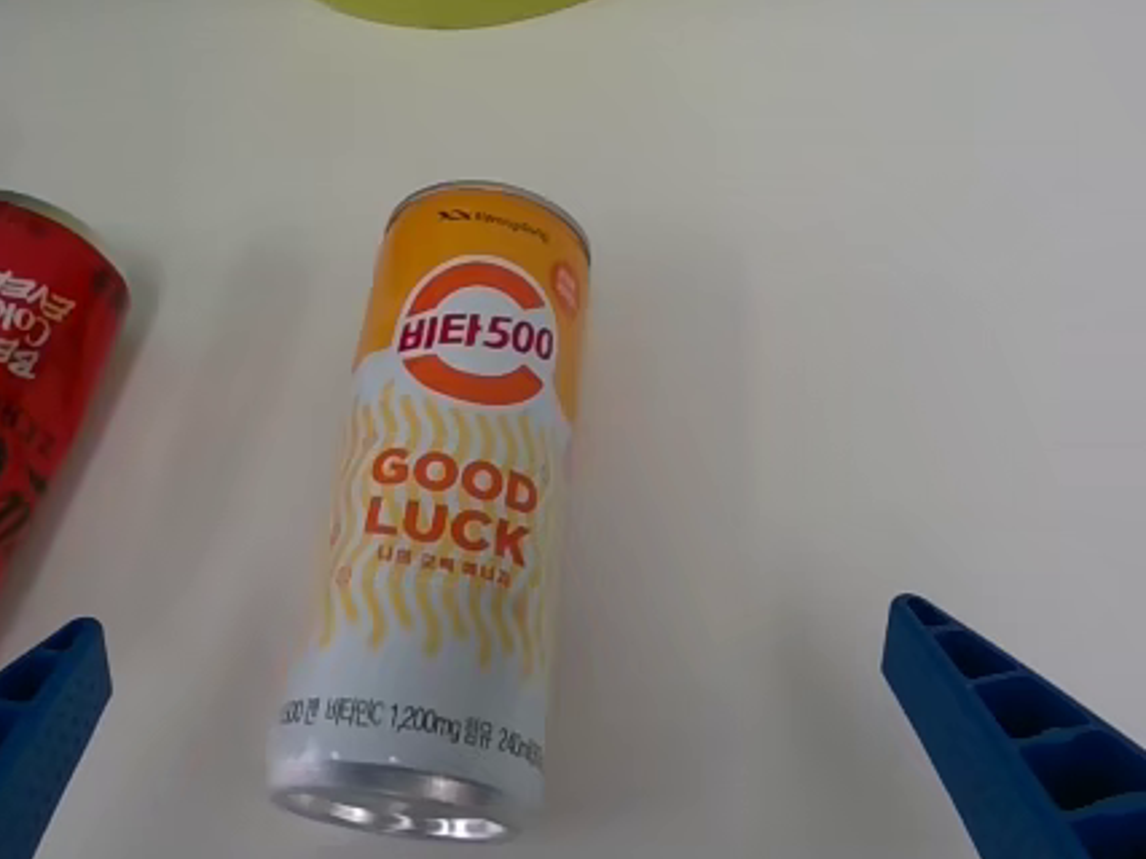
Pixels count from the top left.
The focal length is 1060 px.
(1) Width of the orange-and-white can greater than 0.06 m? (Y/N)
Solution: N
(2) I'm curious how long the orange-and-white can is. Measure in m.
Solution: 0.138 m
